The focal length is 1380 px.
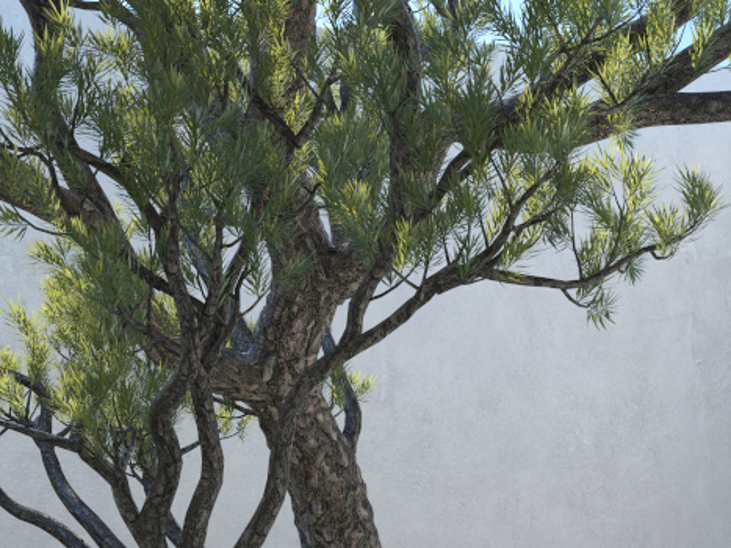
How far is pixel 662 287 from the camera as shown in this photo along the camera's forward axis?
566cm

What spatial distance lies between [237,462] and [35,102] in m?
3.70

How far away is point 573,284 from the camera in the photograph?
130cm

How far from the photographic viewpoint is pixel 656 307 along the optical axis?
5639 millimetres

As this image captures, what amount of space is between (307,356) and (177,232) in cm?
67

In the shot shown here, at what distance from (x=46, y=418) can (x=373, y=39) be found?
1.28 m

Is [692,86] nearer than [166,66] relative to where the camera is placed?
No

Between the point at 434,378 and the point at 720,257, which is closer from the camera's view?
the point at 434,378

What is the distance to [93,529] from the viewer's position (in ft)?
7.70

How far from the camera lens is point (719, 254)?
578 cm

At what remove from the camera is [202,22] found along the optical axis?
148cm

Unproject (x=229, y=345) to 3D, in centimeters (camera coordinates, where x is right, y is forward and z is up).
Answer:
(-22, 234, -12)

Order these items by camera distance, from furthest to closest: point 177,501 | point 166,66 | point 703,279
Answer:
point 703,279
point 177,501
point 166,66

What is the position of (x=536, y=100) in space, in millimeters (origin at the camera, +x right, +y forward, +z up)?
(154, 1263, 155)

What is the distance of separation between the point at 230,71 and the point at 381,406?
12.3 ft

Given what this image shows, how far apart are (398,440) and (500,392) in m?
0.47

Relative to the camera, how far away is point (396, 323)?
1353mm

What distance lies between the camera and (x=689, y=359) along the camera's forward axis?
5.66 meters

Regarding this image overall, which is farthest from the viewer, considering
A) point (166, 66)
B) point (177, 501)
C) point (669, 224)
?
point (177, 501)

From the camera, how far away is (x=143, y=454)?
94.8 inches

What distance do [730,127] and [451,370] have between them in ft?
5.53

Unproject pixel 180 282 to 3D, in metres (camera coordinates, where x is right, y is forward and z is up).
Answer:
(-0.18, 1.38, -0.01)

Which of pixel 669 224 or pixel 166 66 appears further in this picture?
pixel 166 66
